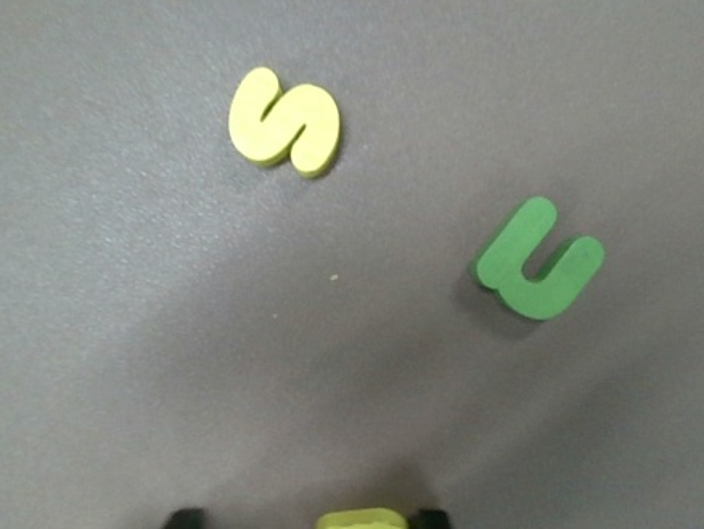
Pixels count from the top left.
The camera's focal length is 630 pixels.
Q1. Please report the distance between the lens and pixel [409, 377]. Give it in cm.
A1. Pixel [409, 377] is at a depth of 14.9 centimetres.

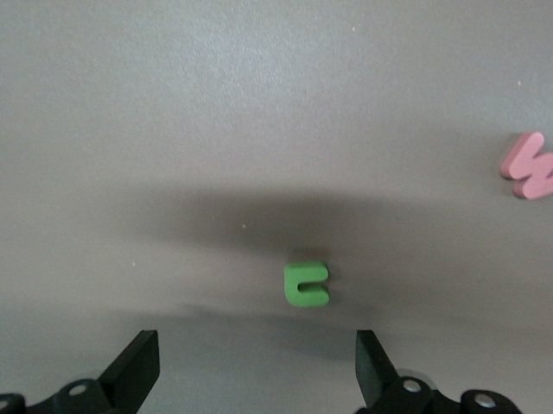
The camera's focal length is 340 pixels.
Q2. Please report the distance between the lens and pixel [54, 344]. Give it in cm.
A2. Pixel [54, 344] is at a depth of 19.3 centimetres.

